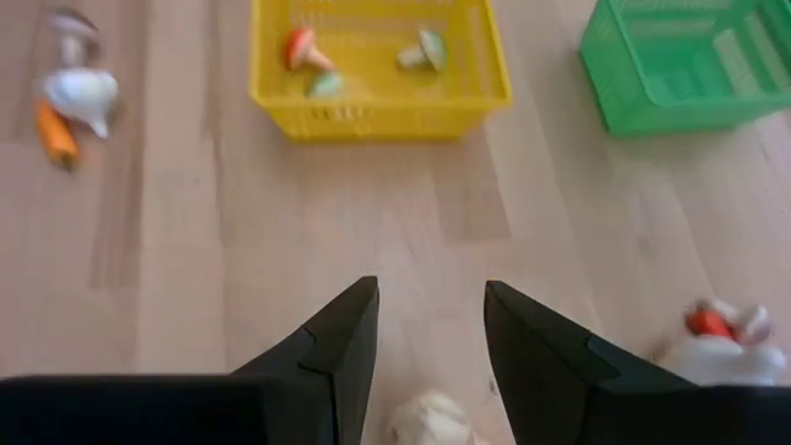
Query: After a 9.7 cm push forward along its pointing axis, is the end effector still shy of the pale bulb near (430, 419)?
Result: no
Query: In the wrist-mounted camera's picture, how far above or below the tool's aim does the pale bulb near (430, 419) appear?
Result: down by 10 cm
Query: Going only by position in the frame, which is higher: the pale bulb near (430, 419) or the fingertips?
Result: the fingertips
